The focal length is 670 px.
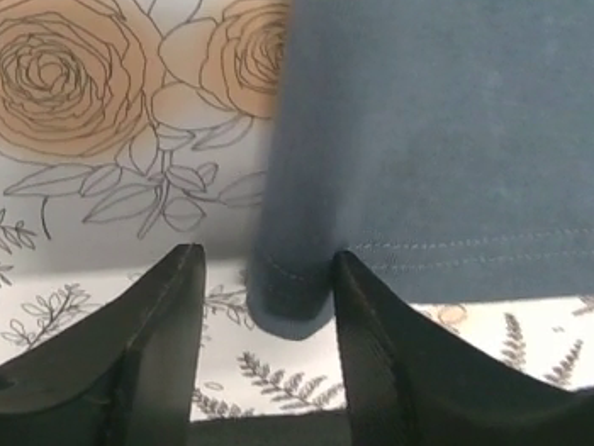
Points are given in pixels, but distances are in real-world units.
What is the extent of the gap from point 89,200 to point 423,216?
7.3cm

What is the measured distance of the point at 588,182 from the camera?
0.490 feet

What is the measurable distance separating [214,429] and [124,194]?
92 millimetres

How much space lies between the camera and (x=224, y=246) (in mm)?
154

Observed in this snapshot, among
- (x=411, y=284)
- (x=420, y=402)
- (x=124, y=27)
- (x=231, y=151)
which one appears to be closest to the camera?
(x=420, y=402)

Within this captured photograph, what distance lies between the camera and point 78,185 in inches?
5.43

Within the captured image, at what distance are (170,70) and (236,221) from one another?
40 millimetres

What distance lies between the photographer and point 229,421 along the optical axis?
0.200 meters

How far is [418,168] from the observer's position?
0.464 feet

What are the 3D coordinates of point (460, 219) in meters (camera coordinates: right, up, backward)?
(0.037, 0.001, -0.152)

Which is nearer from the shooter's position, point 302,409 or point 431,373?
point 431,373

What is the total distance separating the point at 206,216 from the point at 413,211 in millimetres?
46

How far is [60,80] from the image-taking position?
12.2 cm

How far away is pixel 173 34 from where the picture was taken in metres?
0.119

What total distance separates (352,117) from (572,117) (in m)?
0.047

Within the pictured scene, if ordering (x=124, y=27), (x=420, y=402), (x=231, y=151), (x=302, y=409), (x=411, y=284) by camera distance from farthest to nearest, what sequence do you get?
(x=302, y=409), (x=411, y=284), (x=231, y=151), (x=124, y=27), (x=420, y=402)

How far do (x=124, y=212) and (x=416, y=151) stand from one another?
6.4 centimetres

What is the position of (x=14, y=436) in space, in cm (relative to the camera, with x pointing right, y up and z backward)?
(-2.0, -1.5, -4.6)

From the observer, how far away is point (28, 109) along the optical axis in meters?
0.125

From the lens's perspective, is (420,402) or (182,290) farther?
(182,290)

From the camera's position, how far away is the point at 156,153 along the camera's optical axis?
13.5 cm

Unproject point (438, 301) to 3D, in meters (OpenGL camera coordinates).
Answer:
(0.035, -0.019, -0.168)

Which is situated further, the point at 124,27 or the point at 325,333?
the point at 325,333
